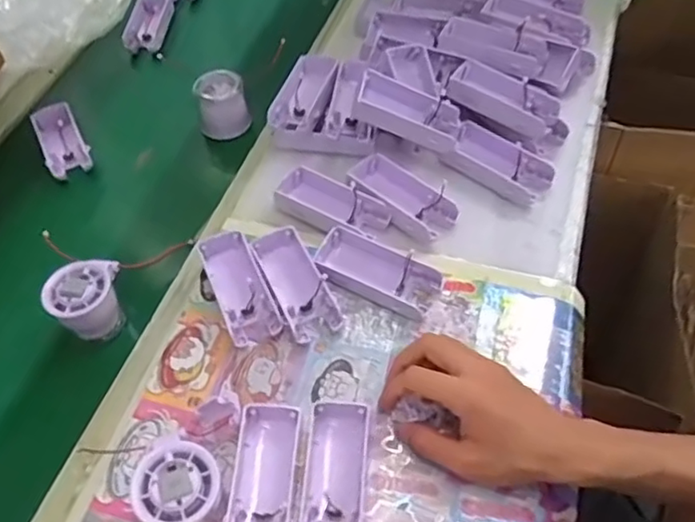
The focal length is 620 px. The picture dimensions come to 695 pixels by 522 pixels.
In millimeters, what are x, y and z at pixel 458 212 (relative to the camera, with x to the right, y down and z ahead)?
(100, -43, 581)

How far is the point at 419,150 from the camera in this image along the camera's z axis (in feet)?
2.062

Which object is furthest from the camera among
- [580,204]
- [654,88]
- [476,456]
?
[654,88]

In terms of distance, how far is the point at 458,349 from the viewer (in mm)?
461

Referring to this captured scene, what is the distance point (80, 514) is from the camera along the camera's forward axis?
429 millimetres

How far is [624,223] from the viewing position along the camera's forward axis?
0.900 m

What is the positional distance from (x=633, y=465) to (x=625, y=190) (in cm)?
55.2

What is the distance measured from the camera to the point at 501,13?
69.7cm

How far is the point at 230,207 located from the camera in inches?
25.34

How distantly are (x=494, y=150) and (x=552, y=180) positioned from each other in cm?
6.2

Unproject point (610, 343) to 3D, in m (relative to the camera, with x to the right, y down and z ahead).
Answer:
(0.400, 0.129, 0.983)

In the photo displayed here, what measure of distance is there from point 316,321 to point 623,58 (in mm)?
828

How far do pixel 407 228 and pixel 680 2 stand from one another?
0.718 m

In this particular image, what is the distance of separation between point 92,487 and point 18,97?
0.542 metres

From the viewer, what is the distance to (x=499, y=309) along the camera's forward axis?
537 millimetres

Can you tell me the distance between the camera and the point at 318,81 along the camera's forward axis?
2.165 feet

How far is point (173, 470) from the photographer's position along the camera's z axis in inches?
15.85

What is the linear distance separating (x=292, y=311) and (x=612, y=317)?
0.630 metres

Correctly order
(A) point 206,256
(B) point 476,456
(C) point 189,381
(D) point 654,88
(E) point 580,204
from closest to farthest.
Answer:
1. (B) point 476,456
2. (C) point 189,381
3. (A) point 206,256
4. (E) point 580,204
5. (D) point 654,88

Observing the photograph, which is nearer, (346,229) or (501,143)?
(346,229)

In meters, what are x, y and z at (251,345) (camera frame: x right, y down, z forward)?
(-0.083, 0.072, 0.516)

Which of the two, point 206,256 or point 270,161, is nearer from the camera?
point 206,256

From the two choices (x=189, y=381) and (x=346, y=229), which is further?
(x=346, y=229)
